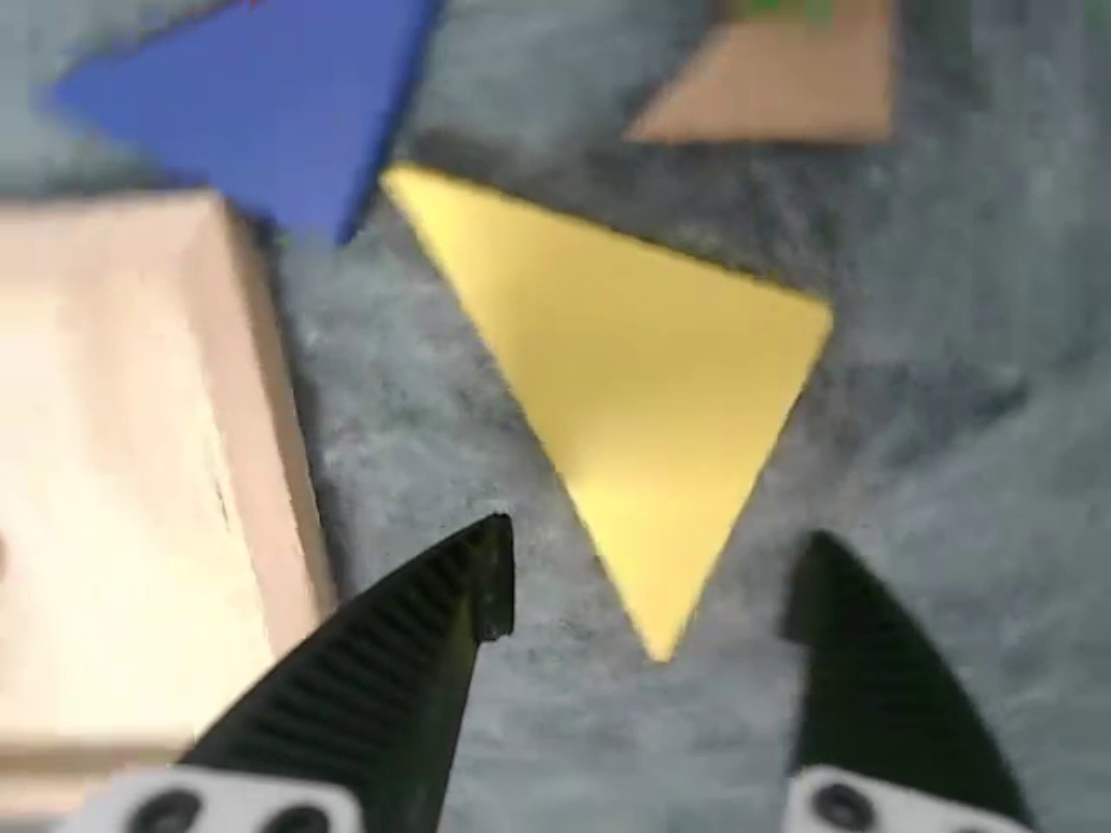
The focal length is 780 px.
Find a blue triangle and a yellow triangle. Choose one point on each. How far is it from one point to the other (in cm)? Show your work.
Blue triangle: at (259, 98), depth ≈ 10.9 cm
Yellow triangle: at (644, 380), depth ≈ 12.4 cm
Difference across the image ≈ 6.7 cm
Depth difference = 12.4 - 10.9 = 1.5 cm
Distance = √(difference across the image² + depth difference²) = √(6.7² + 1.5²) = 6.9 cm
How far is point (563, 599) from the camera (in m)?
0.15
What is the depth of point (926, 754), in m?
0.08
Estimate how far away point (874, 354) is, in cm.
12.8
